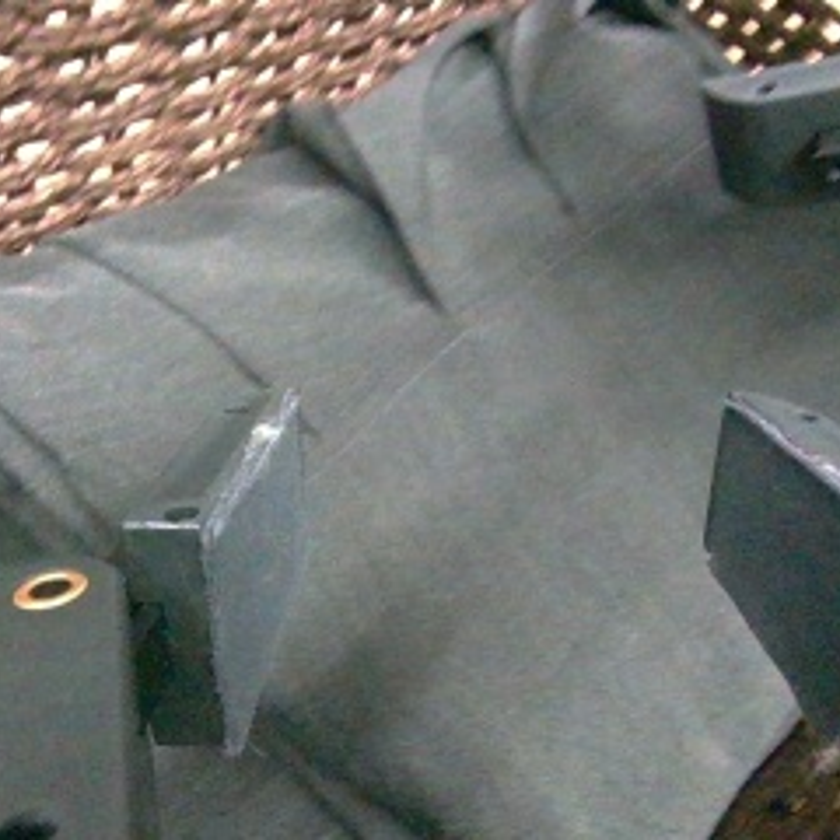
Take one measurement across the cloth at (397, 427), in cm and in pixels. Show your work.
True size ~ 19.9 cm
Endpoints: (167, 203), (751, 772)
Size in the image = sqrt((751 - 167)**2 + (772 - 203)**2) = 815 px
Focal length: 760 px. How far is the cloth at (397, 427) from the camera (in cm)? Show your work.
Depth = focal length * true size / size in the image = 760 * 19.9 / 815 = 18.6 cm
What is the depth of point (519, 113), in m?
0.20
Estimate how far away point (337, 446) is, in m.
0.18
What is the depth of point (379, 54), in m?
0.23
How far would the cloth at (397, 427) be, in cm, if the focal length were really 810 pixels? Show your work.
Depth = focal length * true size / size in the image = 810 * 19.9 / 815 = 19.8 cm
